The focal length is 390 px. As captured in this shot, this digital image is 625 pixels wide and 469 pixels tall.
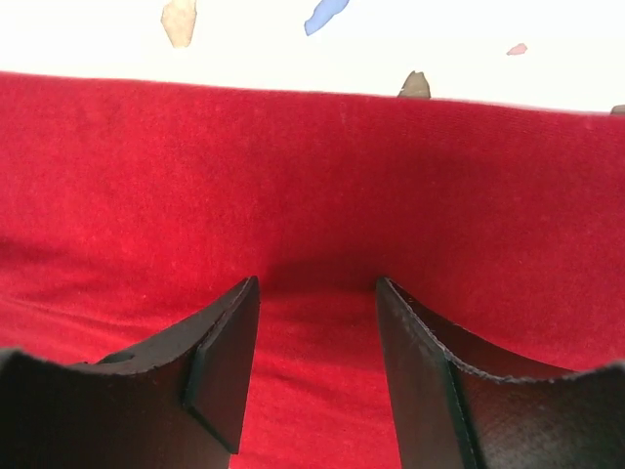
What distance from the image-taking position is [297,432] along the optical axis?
211mm

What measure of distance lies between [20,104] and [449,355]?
17.5 cm

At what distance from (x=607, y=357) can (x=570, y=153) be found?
0.265 feet

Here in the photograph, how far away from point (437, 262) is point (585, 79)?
6.9cm

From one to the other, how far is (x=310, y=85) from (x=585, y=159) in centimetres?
8.4

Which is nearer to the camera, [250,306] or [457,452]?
[457,452]

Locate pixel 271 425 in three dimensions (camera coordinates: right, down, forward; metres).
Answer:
(-0.027, 0.103, 0.214)

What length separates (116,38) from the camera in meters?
0.125

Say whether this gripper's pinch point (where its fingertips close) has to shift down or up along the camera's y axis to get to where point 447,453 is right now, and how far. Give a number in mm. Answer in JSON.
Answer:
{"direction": "down", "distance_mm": 22}

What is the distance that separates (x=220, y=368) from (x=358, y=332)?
0.267ft

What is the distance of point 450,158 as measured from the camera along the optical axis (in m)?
0.119

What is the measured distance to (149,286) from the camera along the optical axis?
0.178m

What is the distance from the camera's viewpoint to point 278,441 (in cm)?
22.0

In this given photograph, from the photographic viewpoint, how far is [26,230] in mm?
180

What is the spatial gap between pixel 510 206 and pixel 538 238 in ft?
0.050

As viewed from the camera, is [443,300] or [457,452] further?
[443,300]

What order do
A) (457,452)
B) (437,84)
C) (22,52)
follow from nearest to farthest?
(457,452) < (437,84) < (22,52)

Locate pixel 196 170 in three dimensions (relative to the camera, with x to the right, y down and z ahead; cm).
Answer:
(-4.6, -2.6, 14.2)

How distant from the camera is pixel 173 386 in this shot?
6.4 centimetres

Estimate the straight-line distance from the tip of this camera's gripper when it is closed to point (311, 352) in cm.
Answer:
4.2

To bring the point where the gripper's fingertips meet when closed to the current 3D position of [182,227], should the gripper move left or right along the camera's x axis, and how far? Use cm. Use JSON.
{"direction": "left", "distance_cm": 5.5}

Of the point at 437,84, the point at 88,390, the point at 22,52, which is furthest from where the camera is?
the point at 22,52

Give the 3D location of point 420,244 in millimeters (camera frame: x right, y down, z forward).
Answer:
(36, 1, 136)

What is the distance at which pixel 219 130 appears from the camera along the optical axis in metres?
0.132

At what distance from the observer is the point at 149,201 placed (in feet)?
0.506

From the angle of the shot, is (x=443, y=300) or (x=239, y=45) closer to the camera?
(x=239, y=45)

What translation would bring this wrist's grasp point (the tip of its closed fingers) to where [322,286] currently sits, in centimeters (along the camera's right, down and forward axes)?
(0.2, 0.1, 0.5)
